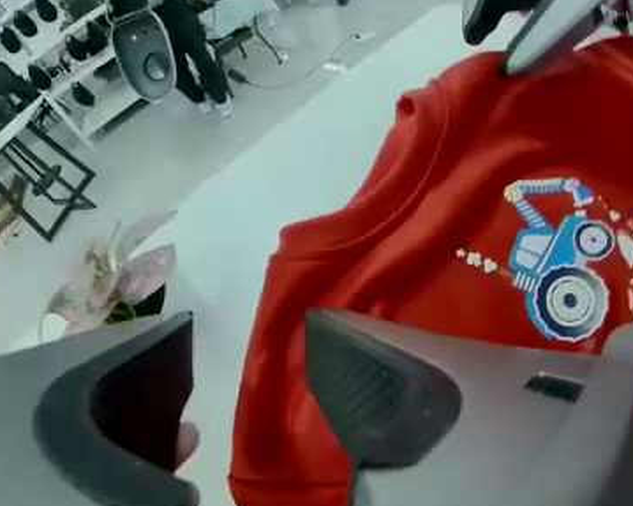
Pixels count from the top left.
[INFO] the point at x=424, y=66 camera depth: 245 millimetres
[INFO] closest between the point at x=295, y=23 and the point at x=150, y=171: The point at x=150, y=171
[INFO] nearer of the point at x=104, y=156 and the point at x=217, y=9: The point at x=217, y=9
